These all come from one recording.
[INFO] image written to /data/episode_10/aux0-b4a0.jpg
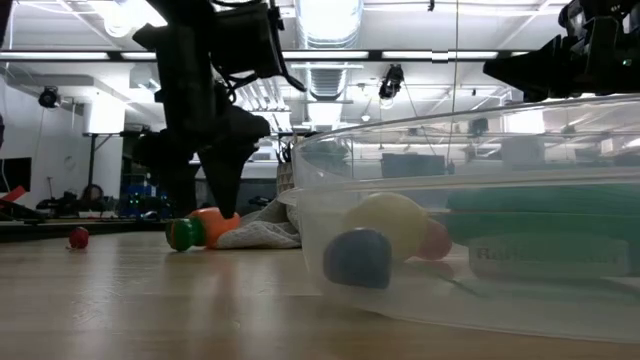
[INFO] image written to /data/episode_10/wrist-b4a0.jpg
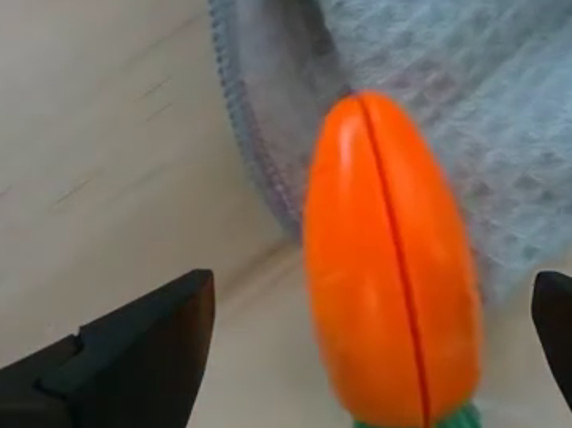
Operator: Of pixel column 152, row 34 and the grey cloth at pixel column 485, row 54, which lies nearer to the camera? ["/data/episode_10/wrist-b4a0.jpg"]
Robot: the grey cloth at pixel column 485, row 54
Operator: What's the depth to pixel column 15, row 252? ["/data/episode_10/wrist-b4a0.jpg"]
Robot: 15.7 cm
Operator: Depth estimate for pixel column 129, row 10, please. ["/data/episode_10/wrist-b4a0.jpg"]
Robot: 14.1 cm
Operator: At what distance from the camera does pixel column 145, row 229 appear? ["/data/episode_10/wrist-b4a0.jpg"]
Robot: 15.4 cm
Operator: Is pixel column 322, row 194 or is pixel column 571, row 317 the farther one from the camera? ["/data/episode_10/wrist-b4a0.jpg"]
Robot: pixel column 322, row 194
